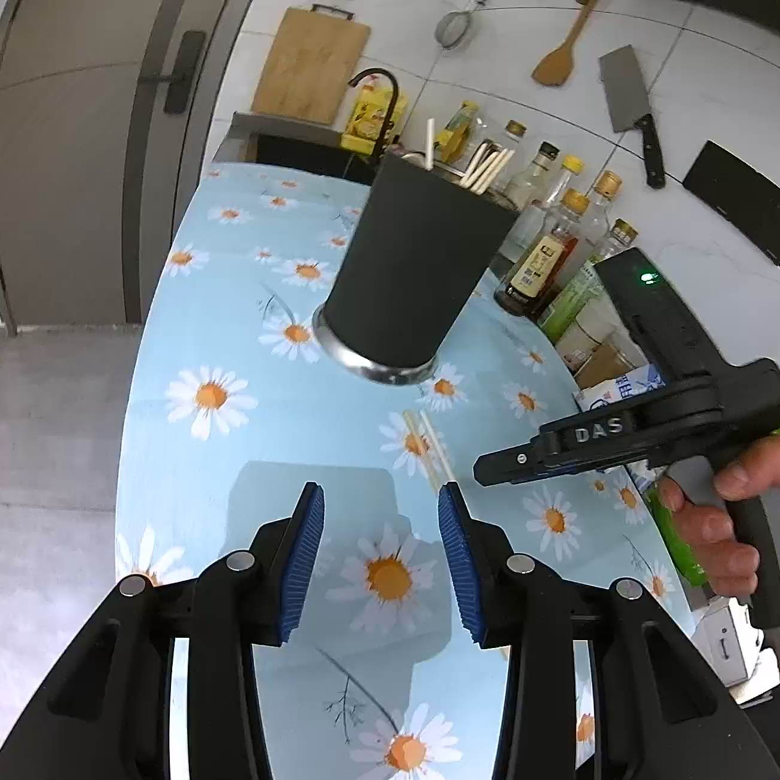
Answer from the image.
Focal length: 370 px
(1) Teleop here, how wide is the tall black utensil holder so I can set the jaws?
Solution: 9.7 cm.
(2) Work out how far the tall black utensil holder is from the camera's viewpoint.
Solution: 22.1 cm.
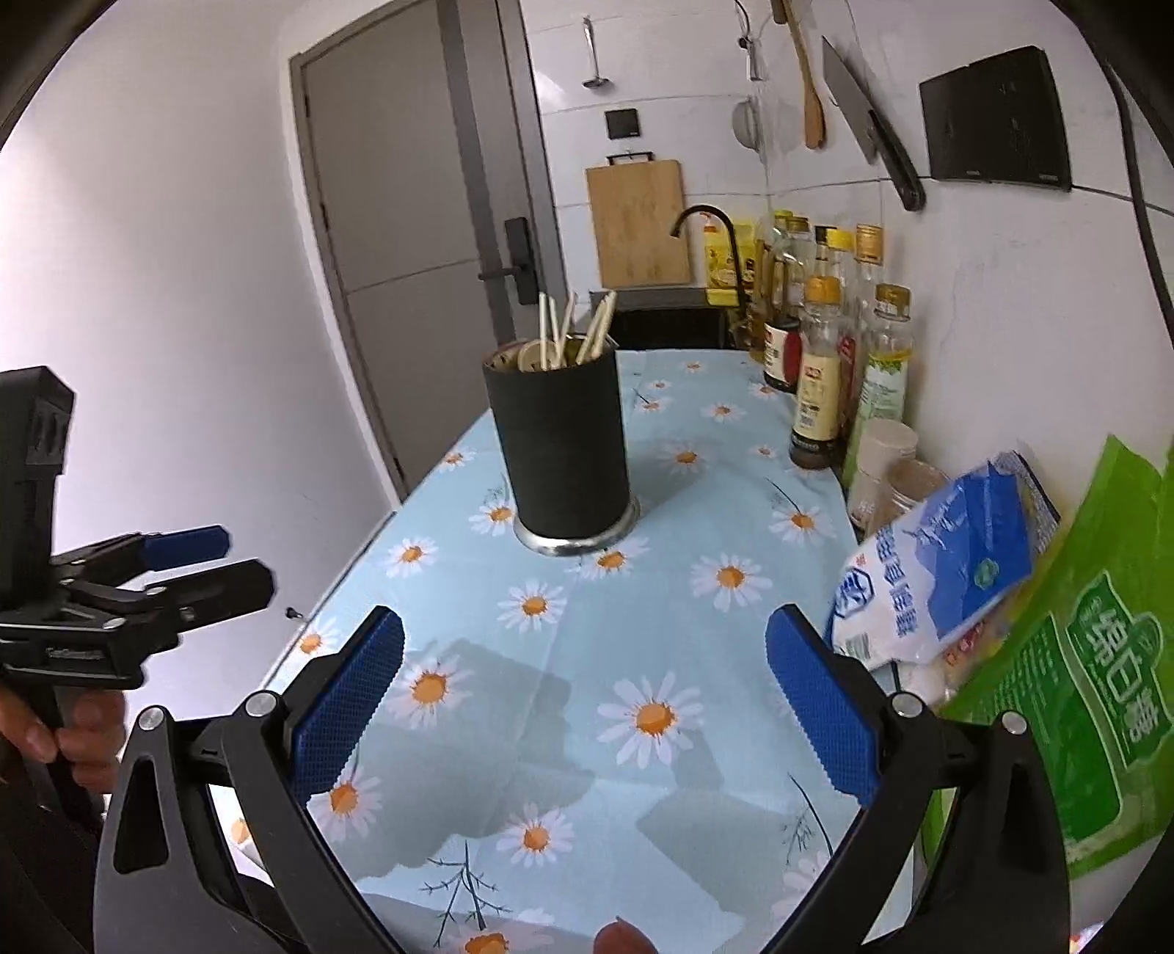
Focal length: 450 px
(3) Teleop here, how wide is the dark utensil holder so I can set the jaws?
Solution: 10.0 cm.
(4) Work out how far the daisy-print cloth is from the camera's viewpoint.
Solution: 24.0 cm.
